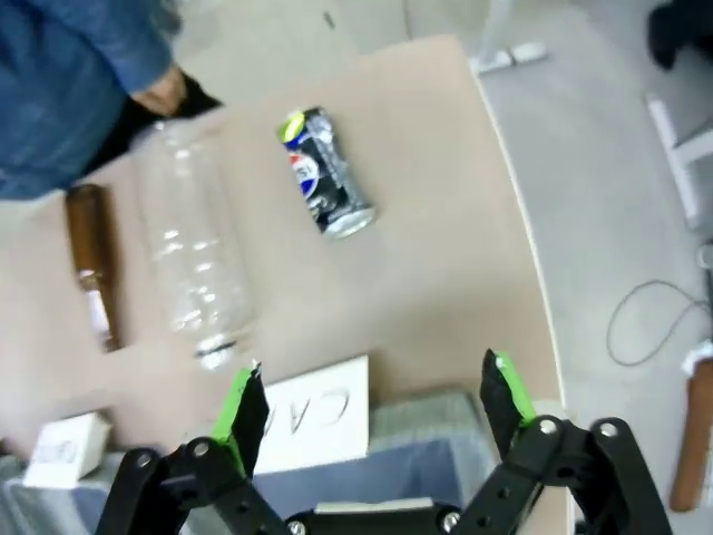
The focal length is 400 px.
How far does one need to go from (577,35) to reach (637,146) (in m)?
0.441

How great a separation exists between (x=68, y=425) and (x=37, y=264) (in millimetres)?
226

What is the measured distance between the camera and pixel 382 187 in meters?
0.367

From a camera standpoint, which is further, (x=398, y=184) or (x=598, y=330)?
(x=598, y=330)

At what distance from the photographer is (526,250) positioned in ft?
1.147

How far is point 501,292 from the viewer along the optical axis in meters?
0.353

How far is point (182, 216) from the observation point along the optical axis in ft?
1.303

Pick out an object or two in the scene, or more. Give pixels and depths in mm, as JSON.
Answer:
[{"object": "dark can", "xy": [324, 172], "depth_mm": 331}, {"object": "plastic bottle", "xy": [191, 246], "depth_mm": 396}]

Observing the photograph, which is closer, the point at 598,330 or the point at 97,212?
the point at 97,212

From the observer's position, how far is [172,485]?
3.43 inches

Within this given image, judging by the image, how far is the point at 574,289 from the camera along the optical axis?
112.3cm

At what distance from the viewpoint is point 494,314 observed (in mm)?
355

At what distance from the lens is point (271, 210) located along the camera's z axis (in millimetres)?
383

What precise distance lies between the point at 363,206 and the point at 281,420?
191mm

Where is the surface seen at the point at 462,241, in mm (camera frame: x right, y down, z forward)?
(96, -31, 358)

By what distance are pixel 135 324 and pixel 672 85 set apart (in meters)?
1.702

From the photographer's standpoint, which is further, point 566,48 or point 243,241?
point 566,48

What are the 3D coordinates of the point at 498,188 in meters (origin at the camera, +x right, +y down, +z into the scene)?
(0.131, -0.080, 0.352)
